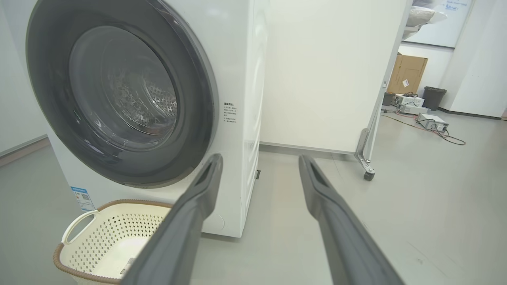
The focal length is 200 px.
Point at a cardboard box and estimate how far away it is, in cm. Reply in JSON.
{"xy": [406, 74], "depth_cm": 230.8}
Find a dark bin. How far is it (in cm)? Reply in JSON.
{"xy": [433, 97], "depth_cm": 230.2}
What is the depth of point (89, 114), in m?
0.428
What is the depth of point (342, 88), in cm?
92.0
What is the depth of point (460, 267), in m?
0.549
